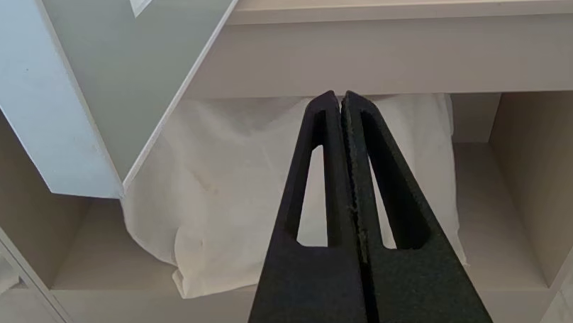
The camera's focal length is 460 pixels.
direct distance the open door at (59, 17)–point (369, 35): 12.0 inches.
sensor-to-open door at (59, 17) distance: 6.4 inches.
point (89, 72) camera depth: 7.1 inches.
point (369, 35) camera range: 16.4 inches.
